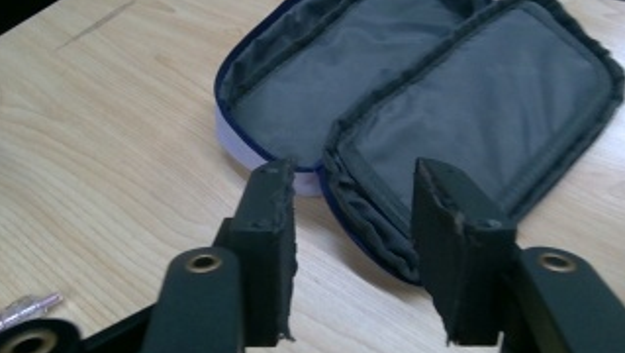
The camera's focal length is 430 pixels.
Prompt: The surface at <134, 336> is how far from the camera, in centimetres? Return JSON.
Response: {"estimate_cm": 6.7}

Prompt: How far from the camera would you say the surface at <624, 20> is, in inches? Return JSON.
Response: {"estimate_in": 12.7}

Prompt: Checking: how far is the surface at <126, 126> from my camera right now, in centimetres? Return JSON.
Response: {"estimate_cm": 31.0}

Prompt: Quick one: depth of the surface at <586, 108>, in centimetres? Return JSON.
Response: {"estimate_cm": 25.3}

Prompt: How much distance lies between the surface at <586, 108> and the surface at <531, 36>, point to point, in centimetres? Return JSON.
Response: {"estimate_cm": 5.8}

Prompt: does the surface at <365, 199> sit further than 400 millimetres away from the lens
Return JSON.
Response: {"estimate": false}

